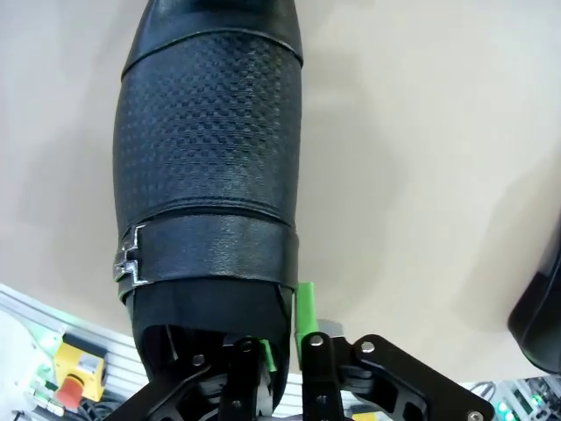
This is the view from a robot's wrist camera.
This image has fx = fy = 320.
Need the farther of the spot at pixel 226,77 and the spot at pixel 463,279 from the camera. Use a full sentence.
In this photo, of the spot at pixel 226,77 and the spot at pixel 463,279, the more distant one is the spot at pixel 463,279.
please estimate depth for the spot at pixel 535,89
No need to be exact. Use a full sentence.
The spot at pixel 535,89 lies at roughly 17 cm from the camera.
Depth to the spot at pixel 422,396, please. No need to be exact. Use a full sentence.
The distance between the lens and the spot at pixel 422,396 is 7 cm.
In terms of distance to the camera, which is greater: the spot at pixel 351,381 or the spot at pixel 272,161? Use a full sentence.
Of the spot at pixel 351,381 and the spot at pixel 272,161, the one sitting further away is the spot at pixel 272,161.
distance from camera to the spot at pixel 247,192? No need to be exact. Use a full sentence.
Measured from the camera, the spot at pixel 247,192 is 11 cm away.
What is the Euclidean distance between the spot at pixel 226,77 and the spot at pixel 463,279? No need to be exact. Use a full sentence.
The direct distance between the spot at pixel 226,77 and the spot at pixel 463,279 works out to 23 cm.
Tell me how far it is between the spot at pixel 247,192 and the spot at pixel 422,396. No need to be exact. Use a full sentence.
The distance from the spot at pixel 247,192 to the spot at pixel 422,396 is 9 cm.
